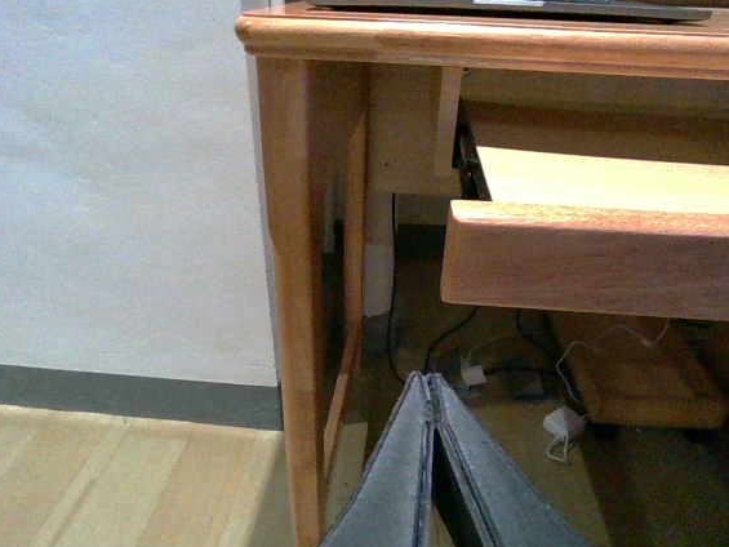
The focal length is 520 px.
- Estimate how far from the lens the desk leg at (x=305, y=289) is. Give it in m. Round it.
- about 0.47 m
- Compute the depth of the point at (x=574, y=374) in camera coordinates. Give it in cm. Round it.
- about 105 cm
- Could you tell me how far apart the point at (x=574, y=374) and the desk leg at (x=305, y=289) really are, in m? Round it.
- about 0.79 m
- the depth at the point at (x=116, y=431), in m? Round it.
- about 0.97 m
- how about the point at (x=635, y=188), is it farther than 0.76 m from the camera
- nope
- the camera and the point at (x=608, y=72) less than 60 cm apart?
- yep
